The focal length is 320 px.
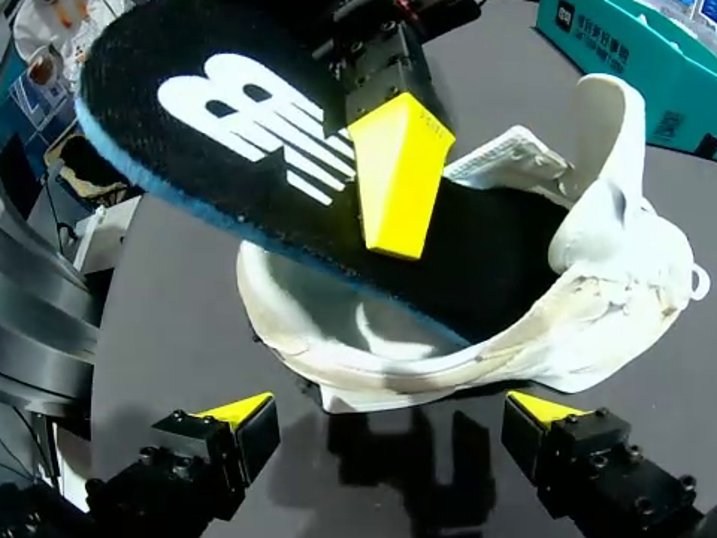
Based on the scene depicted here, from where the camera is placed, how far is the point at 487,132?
27.4 centimetres

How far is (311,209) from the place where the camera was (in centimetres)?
7.0

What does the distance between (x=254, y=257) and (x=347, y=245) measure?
0.042 metres

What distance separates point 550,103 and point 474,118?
0.115m

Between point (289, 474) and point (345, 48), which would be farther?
point (289, 474)

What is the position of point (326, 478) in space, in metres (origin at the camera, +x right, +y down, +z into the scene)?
(-0.023, 0.128, 0.163)

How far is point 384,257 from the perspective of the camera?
0.271 ft

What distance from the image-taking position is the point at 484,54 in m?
0.359

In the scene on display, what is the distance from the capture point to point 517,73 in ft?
1.070

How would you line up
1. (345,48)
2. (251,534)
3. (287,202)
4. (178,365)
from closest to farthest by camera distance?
1. (287,202)
2. (345,48)
3. (251,534)
4. (178,365)

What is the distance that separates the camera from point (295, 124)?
0.072 m

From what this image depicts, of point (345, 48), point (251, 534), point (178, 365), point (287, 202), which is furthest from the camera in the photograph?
point (178, 365)

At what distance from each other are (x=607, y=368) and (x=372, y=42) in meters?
0.203

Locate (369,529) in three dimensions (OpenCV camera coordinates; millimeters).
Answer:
(2, 156, 143)

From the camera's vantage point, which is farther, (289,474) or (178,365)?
(178,365)

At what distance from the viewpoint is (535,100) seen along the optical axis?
0.963 ft

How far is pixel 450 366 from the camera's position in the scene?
0.335 feet

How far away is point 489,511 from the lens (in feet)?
0.445

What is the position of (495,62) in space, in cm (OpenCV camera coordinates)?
(18.1, -29.5, 34.5)

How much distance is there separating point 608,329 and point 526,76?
1.200 ft

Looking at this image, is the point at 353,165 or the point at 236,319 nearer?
the point at 353,165

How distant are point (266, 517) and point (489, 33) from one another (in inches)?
26.86

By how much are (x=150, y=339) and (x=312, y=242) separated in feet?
0.808
